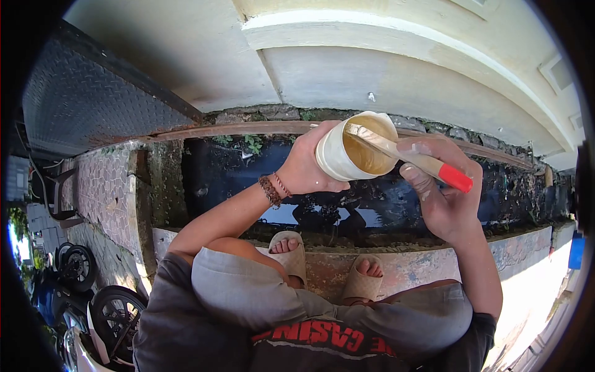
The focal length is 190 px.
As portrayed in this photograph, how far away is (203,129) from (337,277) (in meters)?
0.66

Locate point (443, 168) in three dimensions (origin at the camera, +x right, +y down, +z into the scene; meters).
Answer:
(0.108, -0.014, 0.112)

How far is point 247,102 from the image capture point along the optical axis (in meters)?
0.64

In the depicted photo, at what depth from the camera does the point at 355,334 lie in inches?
8.07

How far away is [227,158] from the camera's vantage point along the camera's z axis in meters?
0.95

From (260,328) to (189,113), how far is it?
50.0cm

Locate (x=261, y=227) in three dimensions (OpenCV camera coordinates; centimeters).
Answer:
(-16.6, 17.1, 81.8)

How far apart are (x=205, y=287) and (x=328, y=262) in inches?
17.46

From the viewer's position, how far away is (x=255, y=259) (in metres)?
0.23

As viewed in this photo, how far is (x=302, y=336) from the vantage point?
0.591ft

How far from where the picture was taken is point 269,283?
0.701 ft

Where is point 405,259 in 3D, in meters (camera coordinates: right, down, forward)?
(0.349, 0.234, 0.522)

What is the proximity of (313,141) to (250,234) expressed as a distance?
62.6cm

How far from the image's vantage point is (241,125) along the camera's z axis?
1.818 feet

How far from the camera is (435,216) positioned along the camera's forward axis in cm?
13.4

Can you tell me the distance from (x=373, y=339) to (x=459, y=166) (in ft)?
0.88

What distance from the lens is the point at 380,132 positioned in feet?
0.79
